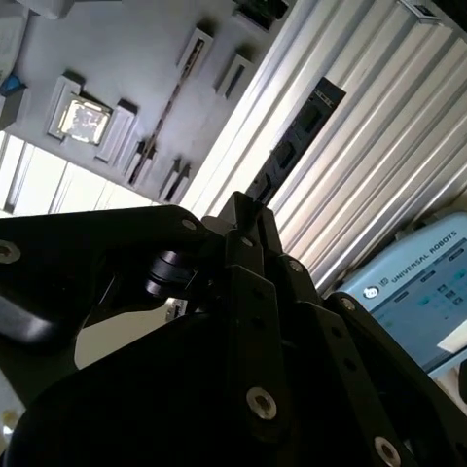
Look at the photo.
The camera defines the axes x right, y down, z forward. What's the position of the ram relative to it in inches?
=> (1.0, -1.5, 5.6)
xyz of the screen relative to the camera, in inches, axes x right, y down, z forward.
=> (9.1, 2.7, 17.0)
